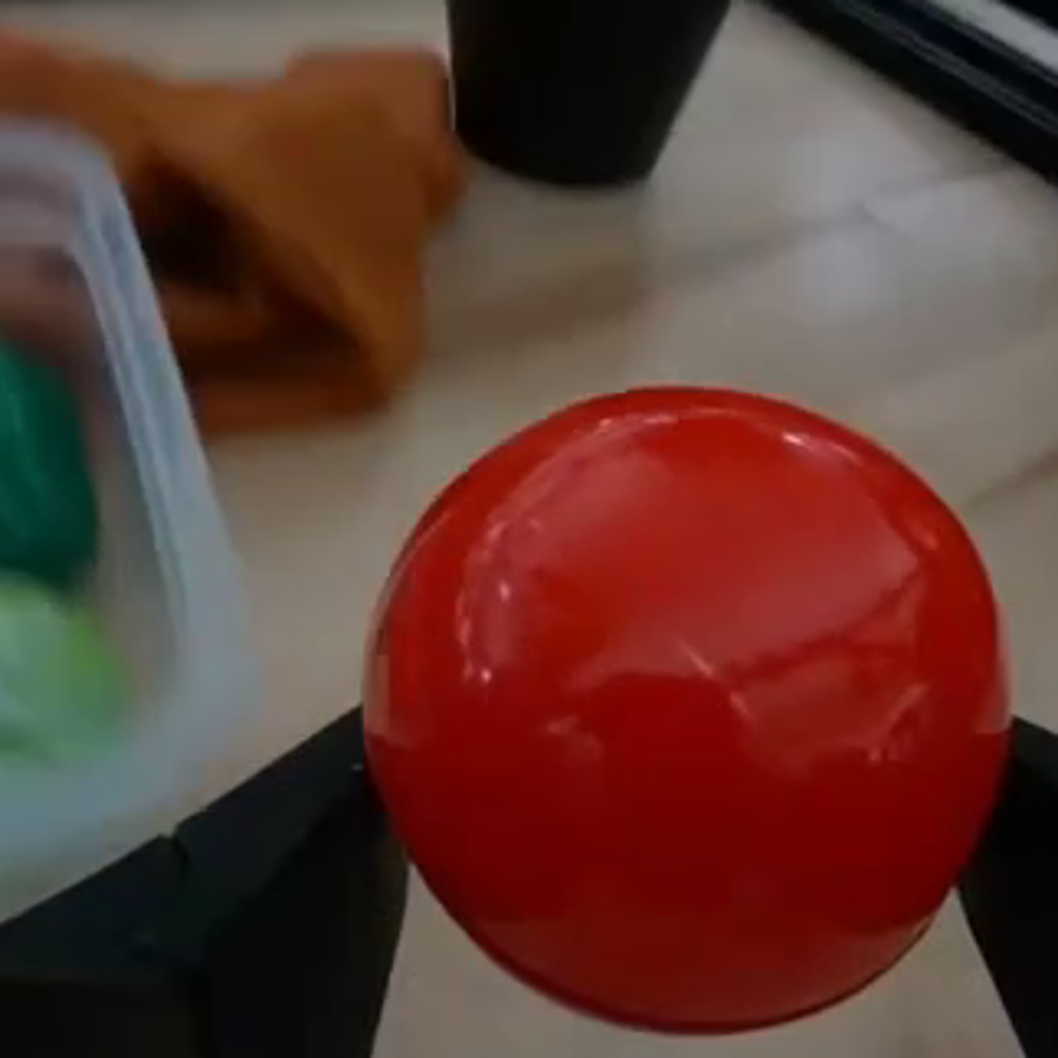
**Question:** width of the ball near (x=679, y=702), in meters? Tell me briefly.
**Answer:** The true width of the ball near (x=679, y=702) is 0.048 meters.

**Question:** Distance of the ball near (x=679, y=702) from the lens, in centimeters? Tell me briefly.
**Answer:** The distance between the lens and the ball near (x=679, y=702) is 6.9 centimeters.

